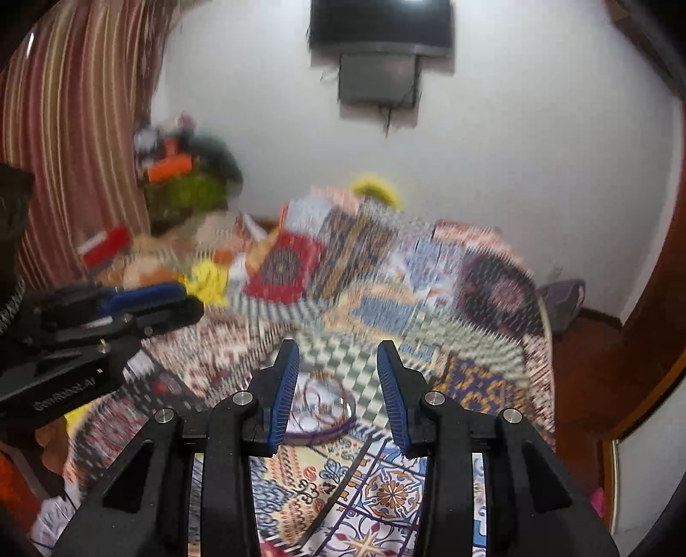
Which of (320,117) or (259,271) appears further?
(320,117)

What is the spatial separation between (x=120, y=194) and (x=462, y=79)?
2.171 meters

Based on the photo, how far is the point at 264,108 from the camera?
132.4 centimetres

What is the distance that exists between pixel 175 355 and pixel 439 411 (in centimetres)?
38.7

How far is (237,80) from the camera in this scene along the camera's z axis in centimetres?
124.6

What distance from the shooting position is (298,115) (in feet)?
4.265

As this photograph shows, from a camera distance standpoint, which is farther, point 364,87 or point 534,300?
point 364,87

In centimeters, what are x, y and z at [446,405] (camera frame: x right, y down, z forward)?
(3.5, 3.8, 7.2)

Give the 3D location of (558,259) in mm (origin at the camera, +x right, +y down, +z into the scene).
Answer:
(1364, -145, 1175)

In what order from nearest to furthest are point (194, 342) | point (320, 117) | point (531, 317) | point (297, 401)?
point (297, 401) < point (194, 342) < point (531, 317) < point (320, 117)

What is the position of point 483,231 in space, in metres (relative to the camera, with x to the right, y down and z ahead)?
(0.461, -0.162, 0.713)

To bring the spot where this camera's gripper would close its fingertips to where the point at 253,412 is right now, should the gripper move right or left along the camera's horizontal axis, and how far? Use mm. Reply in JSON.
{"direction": "left", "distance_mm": 25}

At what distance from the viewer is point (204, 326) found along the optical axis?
1.253ft

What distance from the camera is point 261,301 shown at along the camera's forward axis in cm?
60.6

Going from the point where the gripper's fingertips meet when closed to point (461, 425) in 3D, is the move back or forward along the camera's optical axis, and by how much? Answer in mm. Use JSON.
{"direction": "back", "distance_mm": 67}

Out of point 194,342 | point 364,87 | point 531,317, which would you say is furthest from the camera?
point 364,87

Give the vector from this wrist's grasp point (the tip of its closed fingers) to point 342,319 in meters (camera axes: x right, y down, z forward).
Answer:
(0.013, 0.023, 0.305)

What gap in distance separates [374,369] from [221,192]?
5.746 ft

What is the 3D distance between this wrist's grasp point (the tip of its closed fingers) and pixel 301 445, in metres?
0.184

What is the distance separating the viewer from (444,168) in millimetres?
1206

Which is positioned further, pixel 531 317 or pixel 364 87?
pixel 364 87

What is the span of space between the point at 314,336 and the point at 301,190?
1.378 meters

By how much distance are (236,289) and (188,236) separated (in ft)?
2.016

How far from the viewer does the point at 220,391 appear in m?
0.305

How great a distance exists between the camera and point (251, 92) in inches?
50.37

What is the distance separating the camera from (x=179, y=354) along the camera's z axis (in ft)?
1.113

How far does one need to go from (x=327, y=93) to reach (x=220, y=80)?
0.803m
